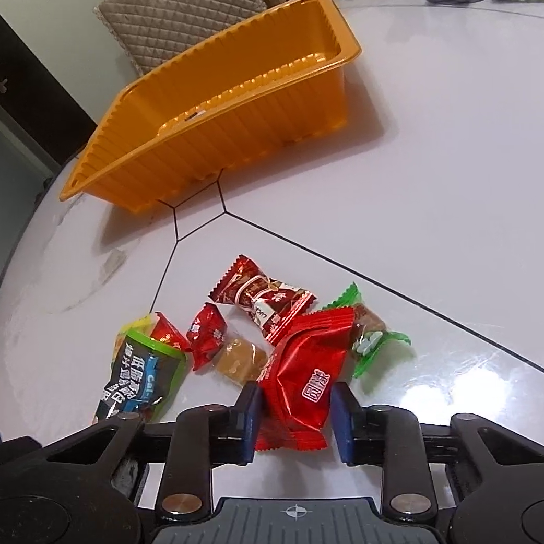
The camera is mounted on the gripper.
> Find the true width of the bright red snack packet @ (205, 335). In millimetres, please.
Roughly 20 millimetres
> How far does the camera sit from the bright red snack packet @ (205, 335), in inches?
Roughly 7.8 inches
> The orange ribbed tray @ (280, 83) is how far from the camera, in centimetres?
Roughly 22.4 centimetres
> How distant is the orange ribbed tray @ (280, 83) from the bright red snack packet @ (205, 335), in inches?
Roughly 6.5 inches
